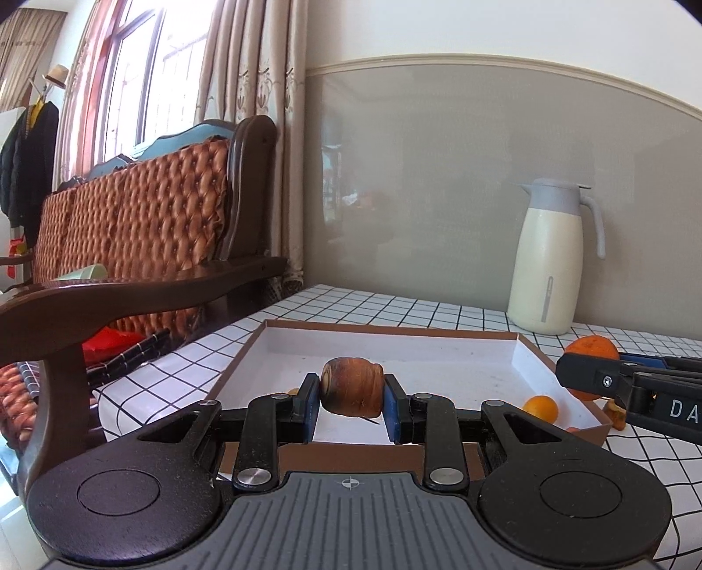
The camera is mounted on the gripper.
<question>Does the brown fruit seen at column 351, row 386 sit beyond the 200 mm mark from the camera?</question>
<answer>nope</answer>
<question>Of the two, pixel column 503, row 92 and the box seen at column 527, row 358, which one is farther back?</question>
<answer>pixel column 503, row 92</answer>
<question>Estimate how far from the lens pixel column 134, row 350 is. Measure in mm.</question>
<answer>548 mm</answer>
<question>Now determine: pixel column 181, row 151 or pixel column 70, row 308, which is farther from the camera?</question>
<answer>pixel column 181, row 151</answer>
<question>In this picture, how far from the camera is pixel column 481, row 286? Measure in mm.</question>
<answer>663 mm</answer>
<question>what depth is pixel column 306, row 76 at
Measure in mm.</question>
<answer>687 mm</answer>
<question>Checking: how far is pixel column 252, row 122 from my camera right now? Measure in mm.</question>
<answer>617 mm</answer>
